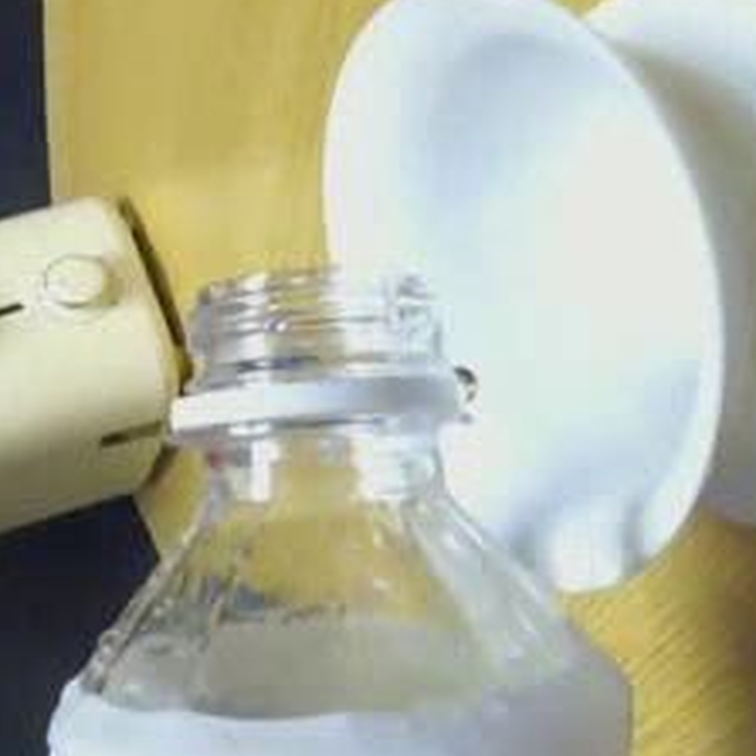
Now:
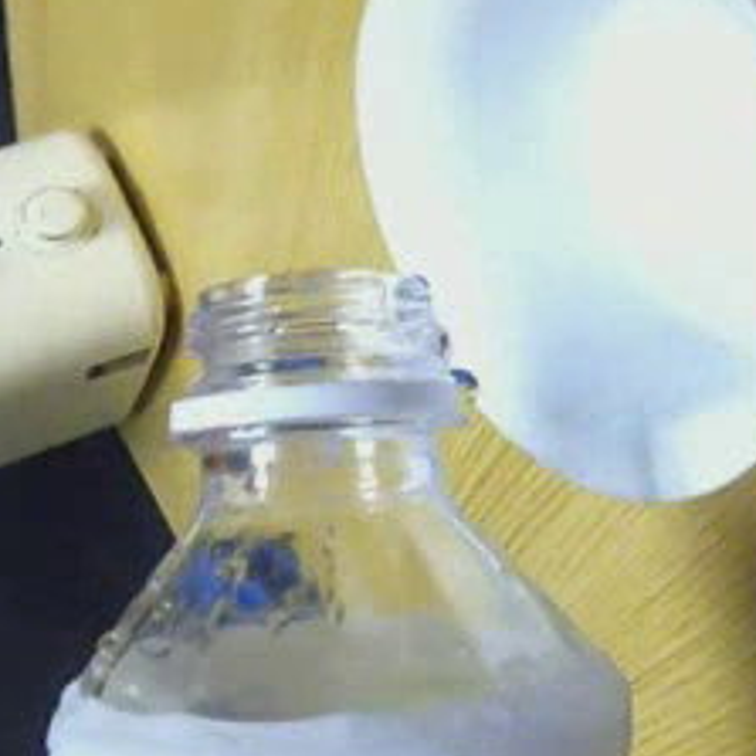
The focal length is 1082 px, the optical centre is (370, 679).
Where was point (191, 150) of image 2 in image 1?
[209, 224]
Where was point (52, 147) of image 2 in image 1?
[78, 213]
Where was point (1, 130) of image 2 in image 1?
[32, 194]
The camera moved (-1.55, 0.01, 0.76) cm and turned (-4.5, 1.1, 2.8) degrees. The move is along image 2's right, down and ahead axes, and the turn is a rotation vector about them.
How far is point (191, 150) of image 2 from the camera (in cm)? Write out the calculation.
Same point in image 1: (209, 224)
Lens distortion: too large to triangulate
Depth by eye ≈ 43.8 cm
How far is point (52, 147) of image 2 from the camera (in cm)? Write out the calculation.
Same point in image 1: (78, 213)
Lens distortion: too large to triangulate
Depth by eye ≈ 44.3 cm
